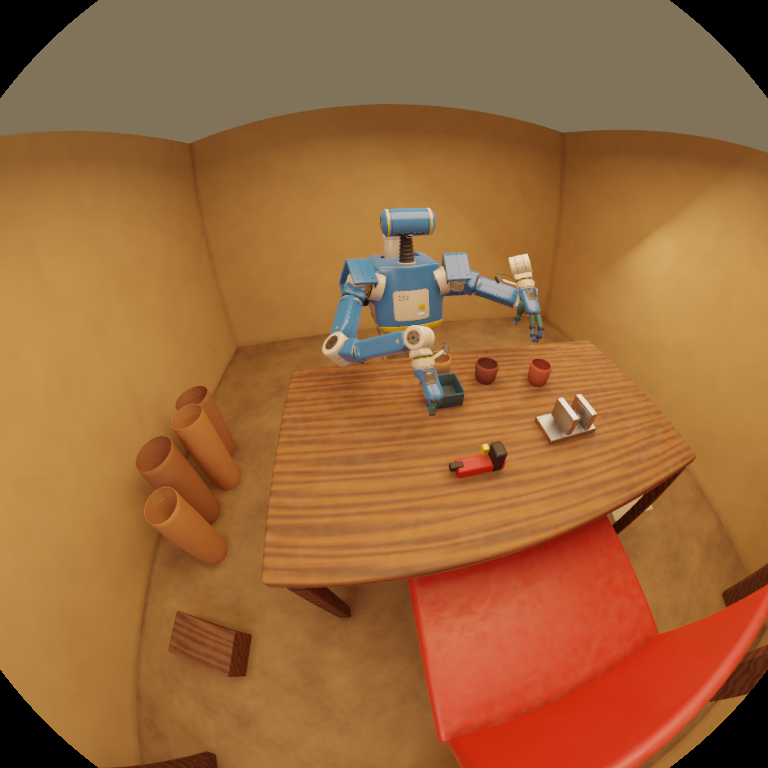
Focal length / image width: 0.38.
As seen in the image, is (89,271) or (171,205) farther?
(171,205)

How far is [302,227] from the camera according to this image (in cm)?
242.5

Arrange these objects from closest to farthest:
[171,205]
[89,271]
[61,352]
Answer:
[61,352]
[89,271]
[171,205]

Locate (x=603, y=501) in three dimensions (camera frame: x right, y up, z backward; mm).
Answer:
(649, -347, -630)

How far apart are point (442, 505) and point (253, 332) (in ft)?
9.786

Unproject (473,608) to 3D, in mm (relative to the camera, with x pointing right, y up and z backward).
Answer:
(280, -703, -681)

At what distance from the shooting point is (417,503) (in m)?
0.718

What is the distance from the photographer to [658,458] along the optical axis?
0.692 m

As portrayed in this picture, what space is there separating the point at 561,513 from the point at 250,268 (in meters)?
3.102

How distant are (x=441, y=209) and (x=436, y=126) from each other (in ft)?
2.902

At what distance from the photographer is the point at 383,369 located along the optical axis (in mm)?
1208

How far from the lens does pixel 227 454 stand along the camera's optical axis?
1548mm

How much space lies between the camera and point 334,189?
2240 mm

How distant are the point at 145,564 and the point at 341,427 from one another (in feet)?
5.212

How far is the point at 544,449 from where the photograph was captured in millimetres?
815

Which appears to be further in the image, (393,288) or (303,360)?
(303,360)

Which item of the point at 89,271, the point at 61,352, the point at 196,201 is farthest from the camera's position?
the point at 196,201

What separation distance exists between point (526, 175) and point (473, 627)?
3593 mm

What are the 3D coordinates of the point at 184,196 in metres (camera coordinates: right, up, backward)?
(-1.811, 1.702, -1.782)

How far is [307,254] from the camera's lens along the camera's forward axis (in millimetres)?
2601

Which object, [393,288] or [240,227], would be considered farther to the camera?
[240,227]

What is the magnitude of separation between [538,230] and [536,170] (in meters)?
0.714

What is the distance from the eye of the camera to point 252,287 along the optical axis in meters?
2.709
